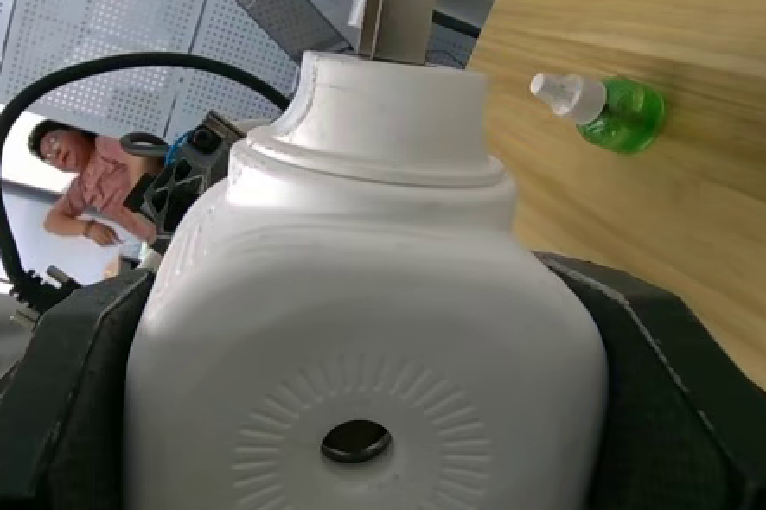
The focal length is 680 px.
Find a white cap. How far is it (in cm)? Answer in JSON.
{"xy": [568, 94], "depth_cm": 40.8}
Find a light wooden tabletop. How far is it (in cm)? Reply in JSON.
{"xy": [718, 197], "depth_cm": 35.7}
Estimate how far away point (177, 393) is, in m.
0.072
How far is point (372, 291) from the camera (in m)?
0.070
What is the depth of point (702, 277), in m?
0.351
